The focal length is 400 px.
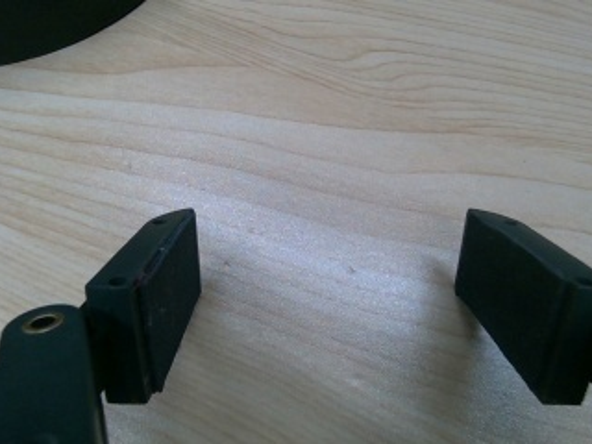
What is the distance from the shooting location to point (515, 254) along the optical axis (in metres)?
0.07

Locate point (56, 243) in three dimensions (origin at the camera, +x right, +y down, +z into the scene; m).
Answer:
(-0.067, 0.006, 0.111)

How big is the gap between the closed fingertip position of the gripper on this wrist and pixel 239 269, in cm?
2.5

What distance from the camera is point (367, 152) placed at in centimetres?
12.6

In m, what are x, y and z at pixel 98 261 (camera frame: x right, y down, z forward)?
(-0.054, 0.011, 0.109)

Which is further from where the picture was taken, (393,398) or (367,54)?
(367,54)

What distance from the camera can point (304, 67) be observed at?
14.3 centimetres

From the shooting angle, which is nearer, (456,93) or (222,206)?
(222,206)

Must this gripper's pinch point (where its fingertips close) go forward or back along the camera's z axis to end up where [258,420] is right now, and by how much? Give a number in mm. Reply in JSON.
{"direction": "back", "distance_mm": 21}

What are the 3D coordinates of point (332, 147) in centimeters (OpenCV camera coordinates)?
(1.1, -2.4, 12.7)

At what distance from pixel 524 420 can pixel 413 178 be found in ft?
0.22

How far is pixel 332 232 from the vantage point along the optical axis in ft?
0.37

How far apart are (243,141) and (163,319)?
7.2cm

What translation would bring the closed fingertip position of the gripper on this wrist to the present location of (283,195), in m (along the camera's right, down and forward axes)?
(-0.012, -0.014, 0.006)

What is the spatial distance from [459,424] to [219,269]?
69mm

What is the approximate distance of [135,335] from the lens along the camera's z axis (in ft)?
0.20

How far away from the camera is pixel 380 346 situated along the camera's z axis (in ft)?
0.33

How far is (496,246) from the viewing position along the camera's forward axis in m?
0.08

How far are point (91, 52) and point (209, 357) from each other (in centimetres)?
11.9

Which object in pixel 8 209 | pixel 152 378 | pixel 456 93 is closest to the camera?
pixel 152 378

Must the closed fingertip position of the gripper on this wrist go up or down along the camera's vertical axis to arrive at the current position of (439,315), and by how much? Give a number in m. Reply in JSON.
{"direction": "down", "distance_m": 0.018}

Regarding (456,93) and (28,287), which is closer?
(28,287)

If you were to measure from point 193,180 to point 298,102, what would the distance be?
0.04 metres

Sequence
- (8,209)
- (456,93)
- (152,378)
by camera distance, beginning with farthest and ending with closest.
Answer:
(456,93) > (8,209) > (152,378)

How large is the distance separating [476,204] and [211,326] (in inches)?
3.24

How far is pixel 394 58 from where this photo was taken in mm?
145

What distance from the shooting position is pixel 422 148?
0.13 metres
